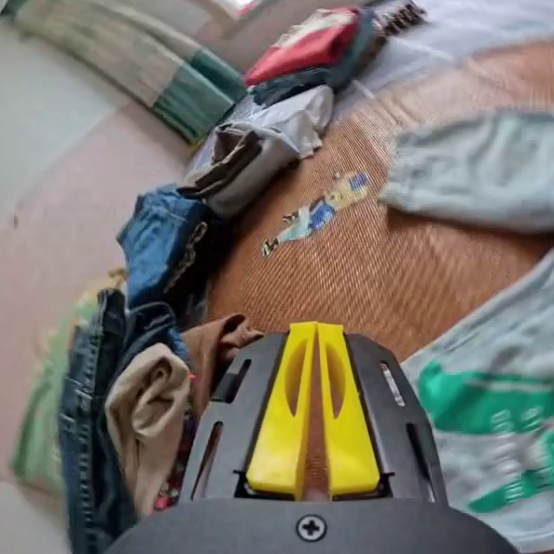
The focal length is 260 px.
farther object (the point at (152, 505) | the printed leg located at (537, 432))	the point at (152, 505)
